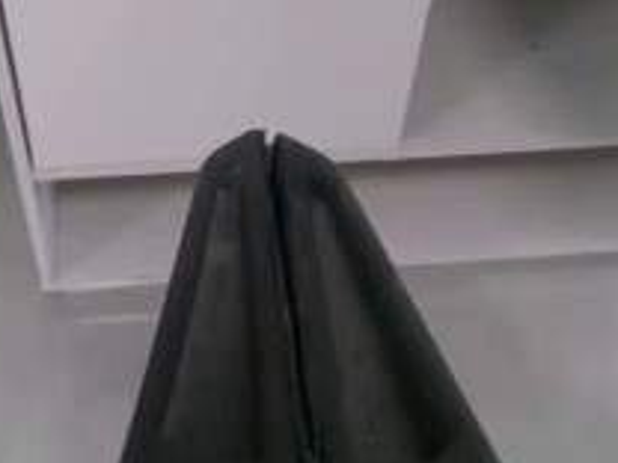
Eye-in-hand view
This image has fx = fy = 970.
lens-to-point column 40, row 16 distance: 47 cm.
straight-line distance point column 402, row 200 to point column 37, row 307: 27 cm.
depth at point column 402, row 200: 70 cm.
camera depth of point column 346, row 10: 50 cm.
